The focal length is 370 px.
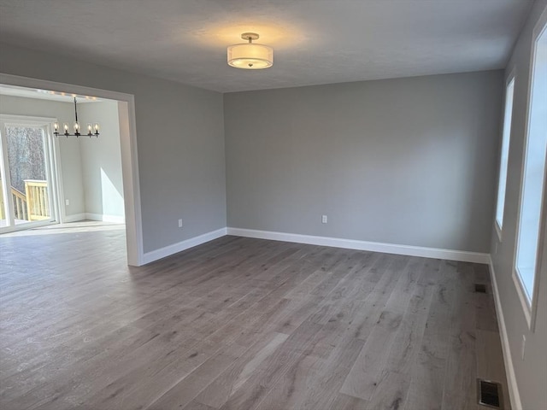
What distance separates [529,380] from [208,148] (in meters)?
5.16

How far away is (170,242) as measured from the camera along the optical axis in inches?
212

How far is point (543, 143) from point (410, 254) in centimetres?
319

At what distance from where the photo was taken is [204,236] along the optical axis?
6.09 metres

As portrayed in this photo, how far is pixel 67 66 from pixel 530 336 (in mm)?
4483

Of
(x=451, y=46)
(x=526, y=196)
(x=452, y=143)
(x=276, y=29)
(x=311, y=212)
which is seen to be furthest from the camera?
(x=311, y=212)

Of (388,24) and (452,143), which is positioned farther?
(452,143)

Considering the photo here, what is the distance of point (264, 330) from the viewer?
3.12 m

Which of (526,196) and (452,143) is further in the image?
(452,143)

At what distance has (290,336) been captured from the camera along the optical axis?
3018mm

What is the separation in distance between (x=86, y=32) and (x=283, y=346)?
294 cm

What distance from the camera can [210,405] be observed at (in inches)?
86.7

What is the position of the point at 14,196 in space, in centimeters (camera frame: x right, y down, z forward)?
(-508, -16, 722)

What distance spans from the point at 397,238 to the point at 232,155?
3034mm

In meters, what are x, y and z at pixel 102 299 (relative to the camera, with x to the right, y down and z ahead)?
(-1.76, 0.97, 3.78)

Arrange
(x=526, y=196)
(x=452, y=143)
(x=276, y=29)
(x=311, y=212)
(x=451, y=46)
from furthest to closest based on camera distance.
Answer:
(x=311, y=212) → (x=452, y=143) → (x=451, y=46) → (x=276, y=29) → (x=526, y=196)

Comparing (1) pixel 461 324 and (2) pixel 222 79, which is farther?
(2) pixel 222 79

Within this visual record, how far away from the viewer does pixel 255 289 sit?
4027mm

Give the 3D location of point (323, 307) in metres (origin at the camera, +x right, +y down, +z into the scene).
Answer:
(0.48, 0.99, 3.56)

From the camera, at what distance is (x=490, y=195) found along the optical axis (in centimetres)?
471

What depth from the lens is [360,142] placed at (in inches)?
213

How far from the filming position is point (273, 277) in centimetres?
445

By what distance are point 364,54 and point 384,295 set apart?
8.13ft
